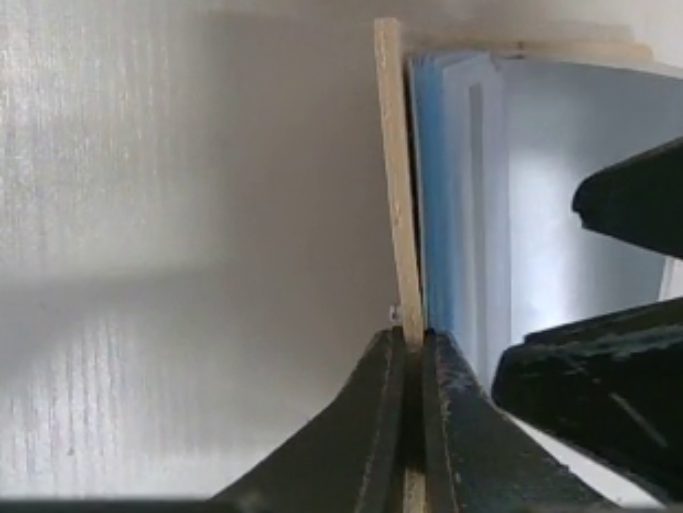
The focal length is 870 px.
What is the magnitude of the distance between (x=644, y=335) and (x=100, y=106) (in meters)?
0.099

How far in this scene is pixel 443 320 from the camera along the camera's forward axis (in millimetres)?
149

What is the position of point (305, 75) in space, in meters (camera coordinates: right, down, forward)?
(-0.007, -0.037, 0.178)

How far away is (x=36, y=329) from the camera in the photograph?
154 mm

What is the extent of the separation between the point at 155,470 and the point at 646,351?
0.100 m

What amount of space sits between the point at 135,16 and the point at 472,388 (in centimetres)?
9.0

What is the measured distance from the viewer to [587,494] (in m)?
0.078

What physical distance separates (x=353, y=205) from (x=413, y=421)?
0.096 m

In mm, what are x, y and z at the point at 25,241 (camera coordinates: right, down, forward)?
(-53, -3, 150)

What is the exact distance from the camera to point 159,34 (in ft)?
0.519

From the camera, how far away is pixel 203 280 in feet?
0.564

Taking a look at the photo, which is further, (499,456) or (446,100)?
(446,100)

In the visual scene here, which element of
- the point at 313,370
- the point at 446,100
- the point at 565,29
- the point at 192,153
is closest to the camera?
the point at 446,100

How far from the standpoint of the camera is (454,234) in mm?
146

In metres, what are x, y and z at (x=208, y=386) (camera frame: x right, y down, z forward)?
(-0.026, 0.026, 0.177)

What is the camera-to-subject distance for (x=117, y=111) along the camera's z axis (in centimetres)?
15.6

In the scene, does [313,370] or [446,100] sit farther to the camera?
[313,370]

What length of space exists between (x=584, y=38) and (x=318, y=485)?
7.16 inches

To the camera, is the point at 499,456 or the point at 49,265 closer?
the point at 499,456

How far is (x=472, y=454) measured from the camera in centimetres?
9.0

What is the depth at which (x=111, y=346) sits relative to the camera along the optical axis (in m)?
0.163

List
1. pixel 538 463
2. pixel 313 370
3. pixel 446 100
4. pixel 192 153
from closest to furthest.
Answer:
pixel 538 463
pixel 446 100
pixel 192 153
pixel 313 370

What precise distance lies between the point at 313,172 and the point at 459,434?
9.7 cm
